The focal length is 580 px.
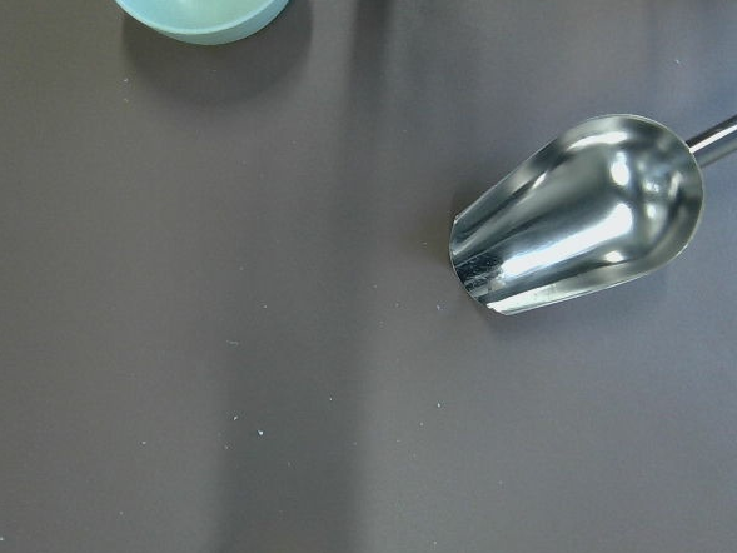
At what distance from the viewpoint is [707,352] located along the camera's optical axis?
14.49 inches

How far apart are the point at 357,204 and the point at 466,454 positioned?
0.18 m

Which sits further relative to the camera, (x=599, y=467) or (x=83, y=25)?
(x=83, y=25)

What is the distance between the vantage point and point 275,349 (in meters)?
0.39

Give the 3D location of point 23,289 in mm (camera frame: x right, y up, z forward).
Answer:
(-241, -9, 399)

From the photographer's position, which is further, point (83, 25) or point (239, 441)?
point (83, 25)

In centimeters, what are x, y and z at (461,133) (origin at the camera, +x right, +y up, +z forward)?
(6.2, 9.6, 38.8)

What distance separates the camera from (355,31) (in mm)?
397

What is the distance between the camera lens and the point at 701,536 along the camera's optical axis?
361 millimetres

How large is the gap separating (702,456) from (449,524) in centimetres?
16.3

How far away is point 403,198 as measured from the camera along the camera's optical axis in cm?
38.7

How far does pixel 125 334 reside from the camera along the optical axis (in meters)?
0.39

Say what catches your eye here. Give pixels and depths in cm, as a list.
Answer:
- metal scoop [581, 220]: 35.8 cm

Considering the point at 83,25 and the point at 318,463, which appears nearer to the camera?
the point at 318,463

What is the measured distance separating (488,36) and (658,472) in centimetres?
30.3

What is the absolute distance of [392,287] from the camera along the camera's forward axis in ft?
1.26

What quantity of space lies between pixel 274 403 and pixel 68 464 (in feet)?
0.48

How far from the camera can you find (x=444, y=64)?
1.284 feet
